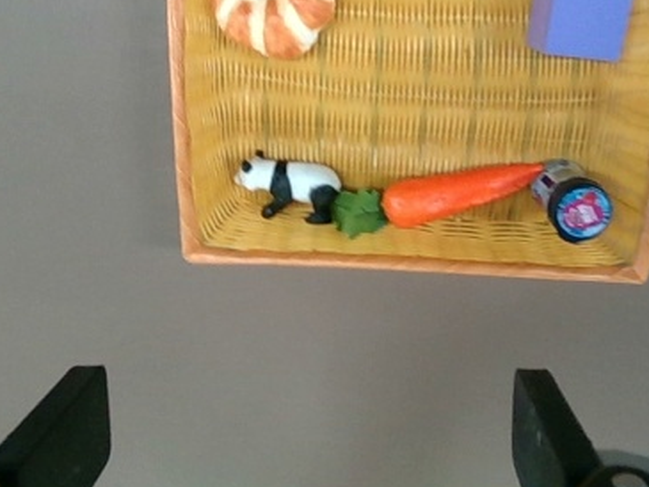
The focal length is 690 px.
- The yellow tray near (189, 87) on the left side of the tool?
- Yes
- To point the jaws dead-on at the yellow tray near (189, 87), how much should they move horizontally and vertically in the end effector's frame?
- Left 0.125 m; up 0.077 m
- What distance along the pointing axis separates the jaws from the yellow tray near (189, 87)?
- 0.407 m
